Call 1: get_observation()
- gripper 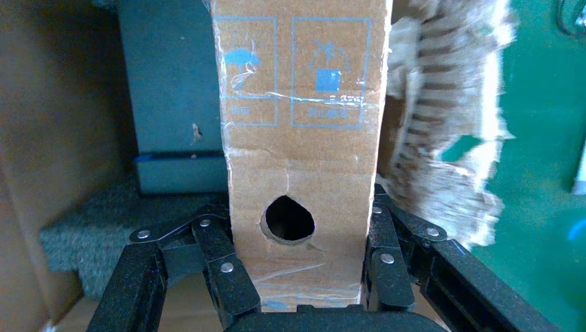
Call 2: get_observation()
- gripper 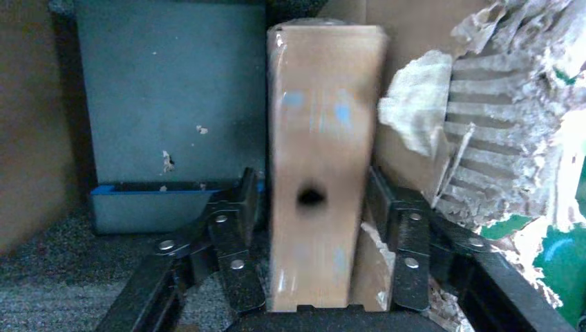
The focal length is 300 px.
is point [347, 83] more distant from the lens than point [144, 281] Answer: yes
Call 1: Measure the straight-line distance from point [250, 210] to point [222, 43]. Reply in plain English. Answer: About 0.054m apart.
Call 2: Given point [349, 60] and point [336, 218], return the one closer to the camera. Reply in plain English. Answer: Point [349, 60], I think.
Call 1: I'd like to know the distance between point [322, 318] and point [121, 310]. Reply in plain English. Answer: 0.050m or so.
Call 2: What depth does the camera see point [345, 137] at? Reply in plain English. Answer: About 0.143m from the camera.
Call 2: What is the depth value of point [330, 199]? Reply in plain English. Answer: Roughly 0.153m from the viewpoint.
